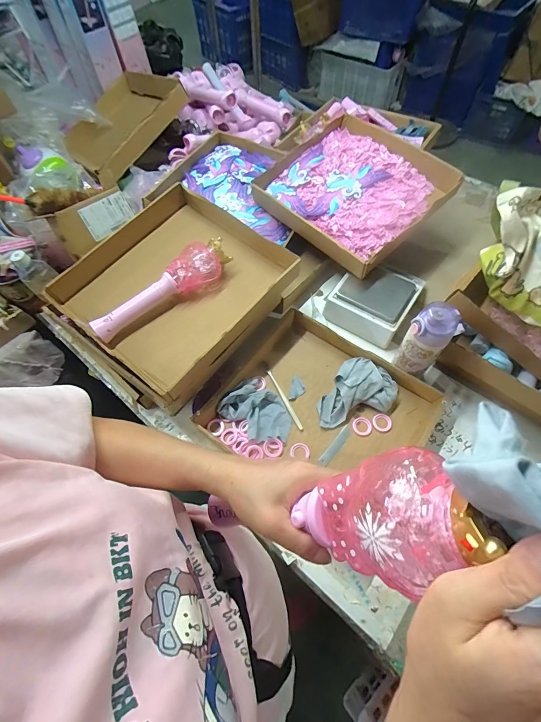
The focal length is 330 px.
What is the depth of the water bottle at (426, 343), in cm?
61.7
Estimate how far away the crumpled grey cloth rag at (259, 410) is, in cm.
67.2
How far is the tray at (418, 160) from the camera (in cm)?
85.7
